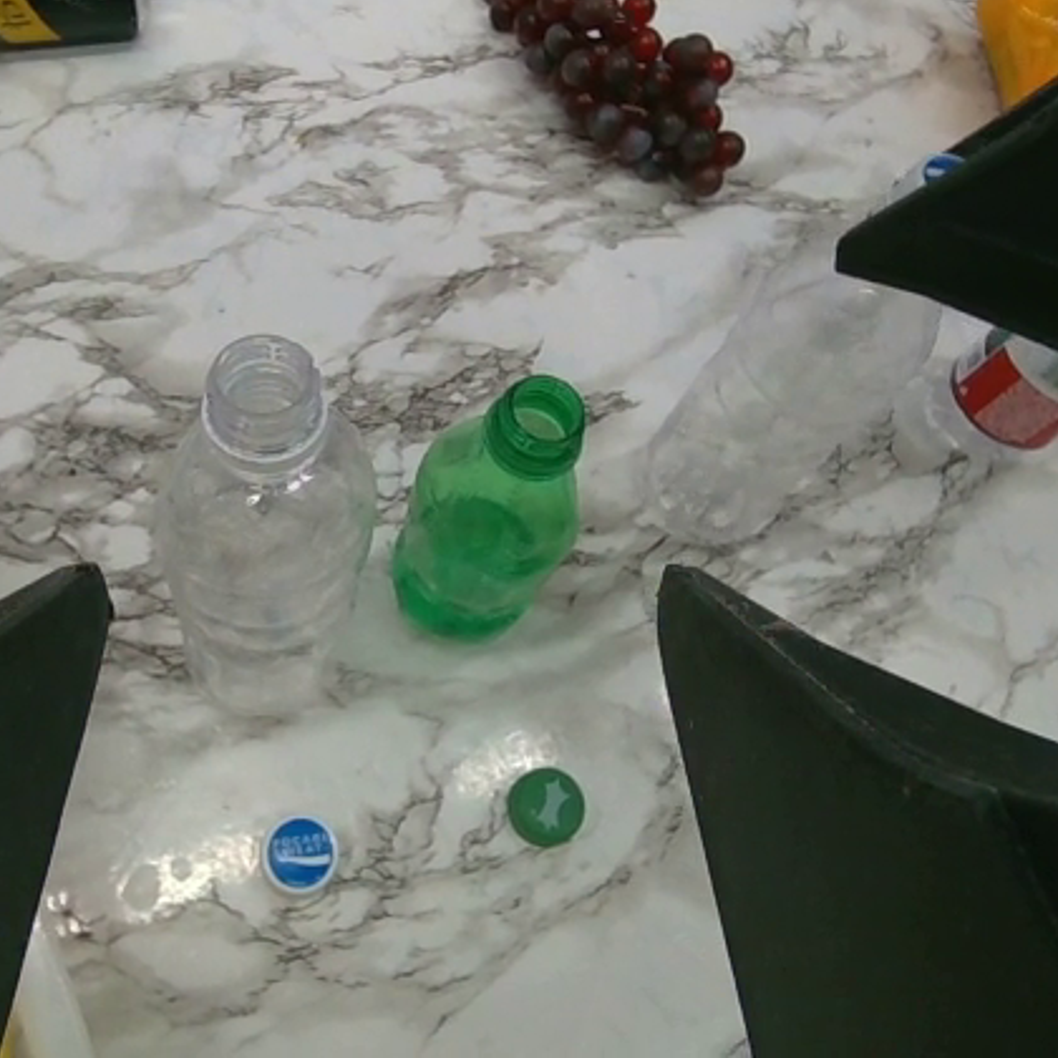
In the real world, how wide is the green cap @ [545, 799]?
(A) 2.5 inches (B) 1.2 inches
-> B
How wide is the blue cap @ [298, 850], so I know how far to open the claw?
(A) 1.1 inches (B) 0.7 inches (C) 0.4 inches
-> A
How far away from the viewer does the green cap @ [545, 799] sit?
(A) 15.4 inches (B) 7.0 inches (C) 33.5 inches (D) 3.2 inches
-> A
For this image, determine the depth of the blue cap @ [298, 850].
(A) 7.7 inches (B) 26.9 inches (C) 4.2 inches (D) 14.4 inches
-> D
